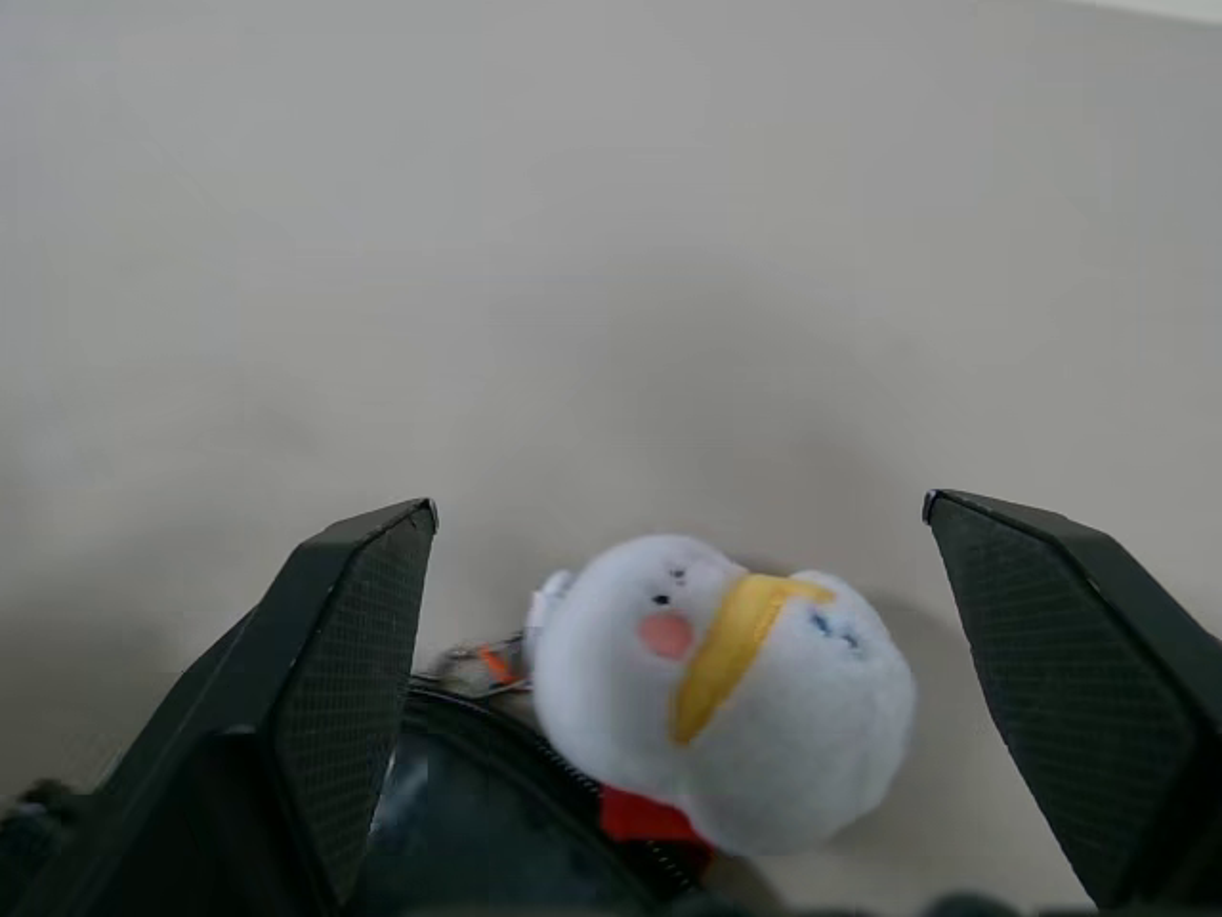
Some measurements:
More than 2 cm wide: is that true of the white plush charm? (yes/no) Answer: Yes
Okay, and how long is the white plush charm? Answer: 7.2 cm
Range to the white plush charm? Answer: 12.6 cm
